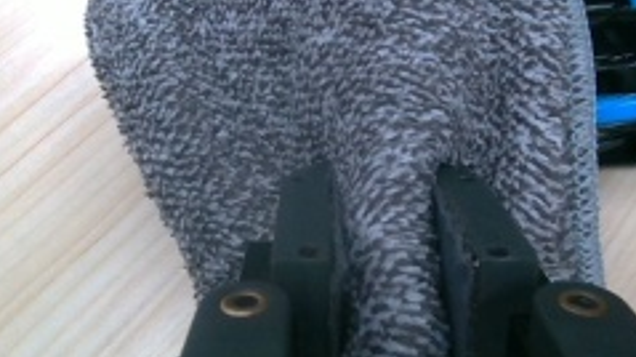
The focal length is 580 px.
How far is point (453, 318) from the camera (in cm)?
7.7
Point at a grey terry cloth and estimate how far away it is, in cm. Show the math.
Position in the image: (347, 27)
Edge pixels: (186, 262), (590, 63)
Size in the image = sqrt((590 - 186)^2 + (262 - 63)^2) = 450 px
True size: about 7.9 cm
Depth = focal length * true size / size in the image = 580 * 7.9 / 450 = 10.2 cm
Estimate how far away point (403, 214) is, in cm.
8.7
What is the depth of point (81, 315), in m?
0.15
